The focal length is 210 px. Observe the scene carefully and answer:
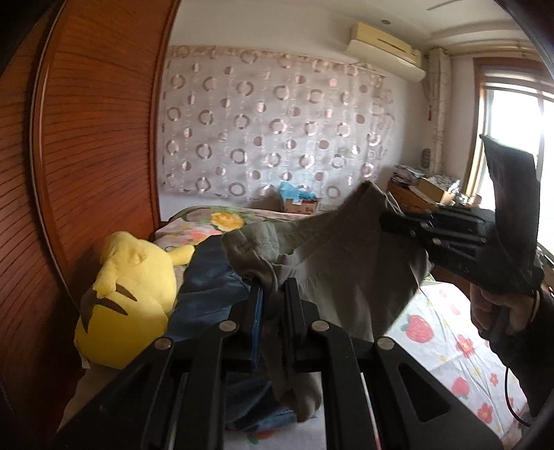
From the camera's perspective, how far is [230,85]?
1.503m

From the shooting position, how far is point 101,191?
1.712 ft

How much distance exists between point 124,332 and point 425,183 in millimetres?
2170

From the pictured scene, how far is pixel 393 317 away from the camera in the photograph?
0.510 feet

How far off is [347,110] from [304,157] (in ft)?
2.082

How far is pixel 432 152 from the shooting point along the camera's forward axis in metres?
1.626

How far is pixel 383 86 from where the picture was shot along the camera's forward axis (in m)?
1.555

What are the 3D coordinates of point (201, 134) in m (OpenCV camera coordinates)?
(-0.659, -0.855, 1.673)

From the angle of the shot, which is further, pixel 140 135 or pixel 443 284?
pixel 140 135

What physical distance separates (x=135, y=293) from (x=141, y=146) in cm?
68.5

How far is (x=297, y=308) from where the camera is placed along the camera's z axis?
0.089 metres

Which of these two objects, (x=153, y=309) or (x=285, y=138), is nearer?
(x=153, y=309)

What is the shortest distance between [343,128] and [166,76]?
5.686 feet

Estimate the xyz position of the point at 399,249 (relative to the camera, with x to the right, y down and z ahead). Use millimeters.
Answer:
(123, 19, 185)

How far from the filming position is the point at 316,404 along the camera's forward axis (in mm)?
93

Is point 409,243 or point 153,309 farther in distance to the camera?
point 153,309

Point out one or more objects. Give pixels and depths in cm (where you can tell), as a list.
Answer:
- patterned curtain [270,135]: 176.0 cm
- window [516,118]
- yellow plush toy [132,298]: 37.8 cm
- floral sheet [450,343]

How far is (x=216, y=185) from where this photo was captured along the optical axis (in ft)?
6.271
